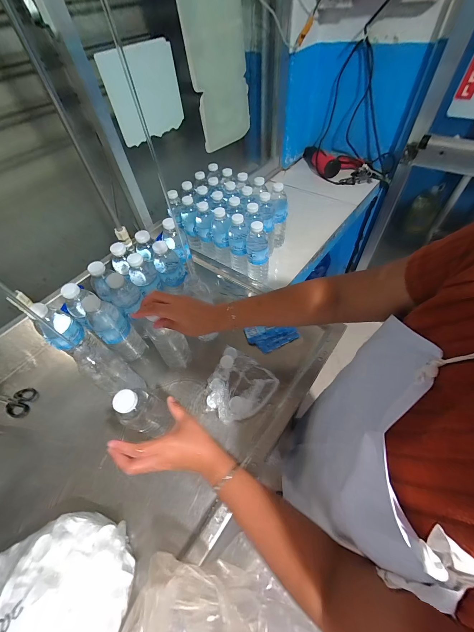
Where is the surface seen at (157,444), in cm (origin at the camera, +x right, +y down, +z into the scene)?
(-11.5, 18.5, 35.2)

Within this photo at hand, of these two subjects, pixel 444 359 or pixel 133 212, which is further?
pixel 133 212

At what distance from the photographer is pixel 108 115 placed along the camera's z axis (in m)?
0.56

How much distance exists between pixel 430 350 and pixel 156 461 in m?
0.37

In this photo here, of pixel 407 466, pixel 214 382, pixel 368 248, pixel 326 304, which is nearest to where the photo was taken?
pixel 407 466

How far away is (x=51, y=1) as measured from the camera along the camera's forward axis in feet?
1.39

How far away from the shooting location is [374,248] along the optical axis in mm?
1414

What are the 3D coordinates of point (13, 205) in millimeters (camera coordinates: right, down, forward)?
(-680, -336, 747)

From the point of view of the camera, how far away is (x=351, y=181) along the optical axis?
1.04m

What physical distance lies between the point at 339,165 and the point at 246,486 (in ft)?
3.88

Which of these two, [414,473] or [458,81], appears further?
[458,81]

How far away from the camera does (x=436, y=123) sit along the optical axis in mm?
829

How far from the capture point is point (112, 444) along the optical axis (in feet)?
1.10

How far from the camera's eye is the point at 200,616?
0.32m

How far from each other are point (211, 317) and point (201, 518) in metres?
0.34

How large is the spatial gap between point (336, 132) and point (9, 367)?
4.880 feet

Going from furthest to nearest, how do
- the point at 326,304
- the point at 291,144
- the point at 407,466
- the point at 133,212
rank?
1. the point at 291,144
2. the point at 133,212
3. the point at 326,304
4. the point at 407,466

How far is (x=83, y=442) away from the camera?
0.51 metres

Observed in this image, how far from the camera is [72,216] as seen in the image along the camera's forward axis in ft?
2.12

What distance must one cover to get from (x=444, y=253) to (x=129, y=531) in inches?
24.45

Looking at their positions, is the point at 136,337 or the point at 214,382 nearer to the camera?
the point at 214,382

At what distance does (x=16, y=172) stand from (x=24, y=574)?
0.93 meters

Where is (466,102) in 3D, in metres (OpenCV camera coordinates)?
(0.739, -0.686, 0.790)
